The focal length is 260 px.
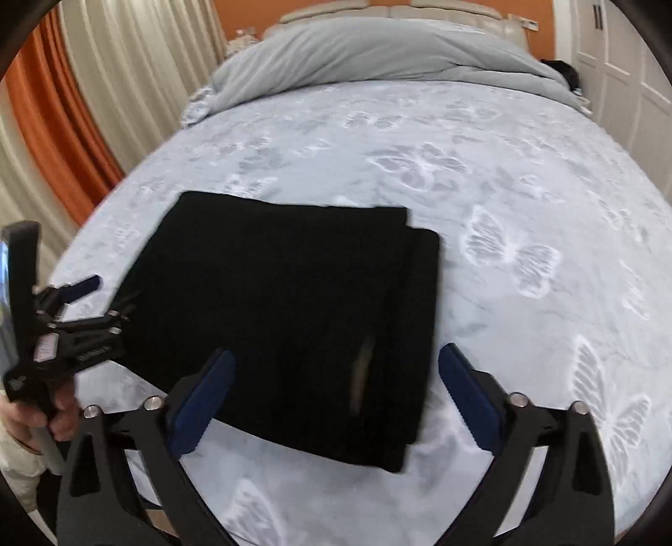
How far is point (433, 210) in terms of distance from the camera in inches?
10.40

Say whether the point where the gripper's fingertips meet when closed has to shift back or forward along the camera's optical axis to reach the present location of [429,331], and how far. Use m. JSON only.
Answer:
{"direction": "forward", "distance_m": 0.027}

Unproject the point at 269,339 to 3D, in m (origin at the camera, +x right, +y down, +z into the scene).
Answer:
(-0.041, 0.042, 0.155)

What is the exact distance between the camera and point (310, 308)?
16.3 centimetres

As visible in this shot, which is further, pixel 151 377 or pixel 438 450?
pixel 151 377

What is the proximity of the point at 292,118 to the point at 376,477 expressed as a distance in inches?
26.98

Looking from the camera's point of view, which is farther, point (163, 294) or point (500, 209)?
point (500, 209)

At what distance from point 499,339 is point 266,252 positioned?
19.8 centimetres

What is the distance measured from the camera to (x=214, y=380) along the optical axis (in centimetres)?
8.9

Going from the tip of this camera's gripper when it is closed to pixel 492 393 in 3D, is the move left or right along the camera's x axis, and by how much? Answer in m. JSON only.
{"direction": "right", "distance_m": 0.053}

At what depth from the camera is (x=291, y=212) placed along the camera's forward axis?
21.9cm

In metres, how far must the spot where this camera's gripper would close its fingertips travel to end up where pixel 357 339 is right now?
0.02

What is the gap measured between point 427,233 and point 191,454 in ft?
0.90

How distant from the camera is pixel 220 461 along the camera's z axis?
0.475 feet

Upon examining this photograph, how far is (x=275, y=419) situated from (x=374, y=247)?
5.19 inches

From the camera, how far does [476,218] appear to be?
248 mm

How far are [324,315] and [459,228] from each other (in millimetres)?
176

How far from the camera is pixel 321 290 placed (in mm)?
169

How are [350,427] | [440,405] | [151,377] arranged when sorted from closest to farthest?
[350,427], [440,405], [151,377]

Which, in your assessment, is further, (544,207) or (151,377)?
(544,207)

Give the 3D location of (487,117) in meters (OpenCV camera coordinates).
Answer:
(0.348, -0.354, 0.432)

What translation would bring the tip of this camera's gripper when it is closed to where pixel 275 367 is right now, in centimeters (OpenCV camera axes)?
(-3.6, 2.0, 1.6)

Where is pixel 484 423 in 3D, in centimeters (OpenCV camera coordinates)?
(5.0, 5.1, 6.5)

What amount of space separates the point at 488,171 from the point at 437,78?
26.77 inches

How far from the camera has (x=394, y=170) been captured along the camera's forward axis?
325 millimetres

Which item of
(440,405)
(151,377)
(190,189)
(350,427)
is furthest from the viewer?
(190,189)

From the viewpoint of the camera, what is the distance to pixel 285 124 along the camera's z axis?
534 millimetres
